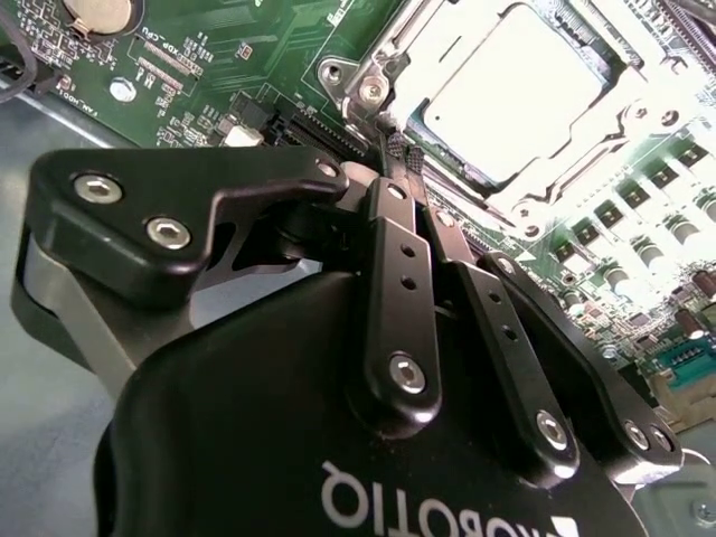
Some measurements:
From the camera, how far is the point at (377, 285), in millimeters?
85 mm

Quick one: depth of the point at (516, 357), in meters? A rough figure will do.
0.09 m

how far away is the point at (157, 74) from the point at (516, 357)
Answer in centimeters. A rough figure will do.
14 cm

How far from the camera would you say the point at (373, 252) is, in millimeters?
96 mm

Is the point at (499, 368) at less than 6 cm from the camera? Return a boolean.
false

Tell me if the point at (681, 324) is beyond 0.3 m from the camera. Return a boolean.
false

